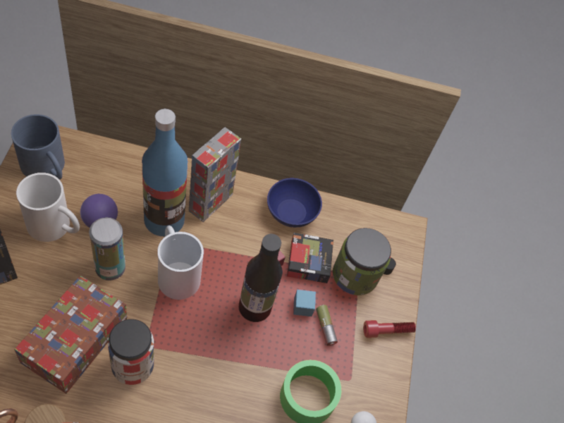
Question: How far is the jar near <131, 352> from the battery near <326, 325>?
Answer: 0.35 meters

Question: Estimate the camera's range to the battery near <326, 325>.
Answer: 1.27 meters

Question: How long would a straight line from the surface at <354, 293> to the mug near <179, 258> be?
Answer: 0.33 meters

Question: Which lies at a shorter distance from the camera: the jar near <131, 352> or the mug near <179, 258>?
Answer: the jar

Question: How far away from the viewer does the bowl near <294, 202> sit?
Answer: 1.42 meters

Question: the depth at the surface at <114, 375>?
Answer: 1.17 meters

